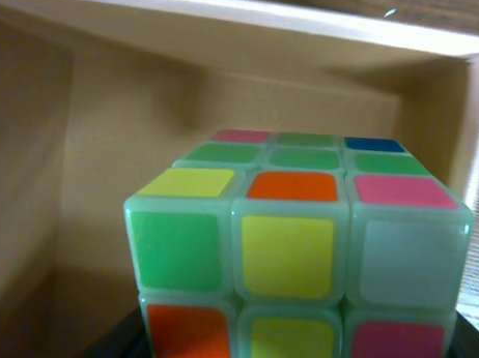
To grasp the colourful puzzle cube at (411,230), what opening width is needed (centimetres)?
It measures about 1.8 cm.

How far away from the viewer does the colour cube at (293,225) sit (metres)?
It's about 0.053 m away.

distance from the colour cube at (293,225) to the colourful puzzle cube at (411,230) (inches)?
Close to 0.7 in.

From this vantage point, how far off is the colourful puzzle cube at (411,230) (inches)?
Somewhere near 2.1 in.

